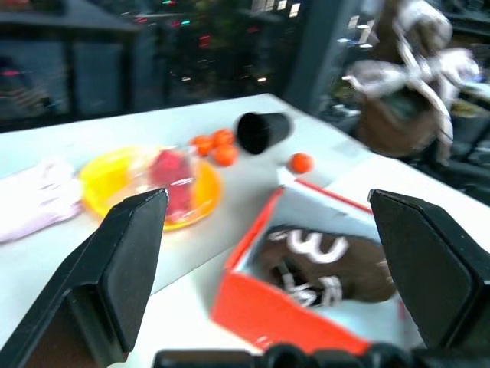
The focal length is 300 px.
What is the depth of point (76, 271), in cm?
6.1
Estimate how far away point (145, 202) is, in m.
0.08
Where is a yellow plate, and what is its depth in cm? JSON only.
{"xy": [104, 178], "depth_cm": 41.5}
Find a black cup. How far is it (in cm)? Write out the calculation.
Location: (259, 132)
Edge pixels: (236, 133), (290, 133)
Apparent size = 290 − 236 = 54 px
Actual size ≈ 11.0 cm
Depth = focal length × actual size ÷ apparent size = 300 × 11.0 ÷ 54 = 61.1 cm
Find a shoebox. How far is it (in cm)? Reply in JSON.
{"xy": [254, 308], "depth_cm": 25.9}
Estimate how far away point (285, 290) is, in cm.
31.1
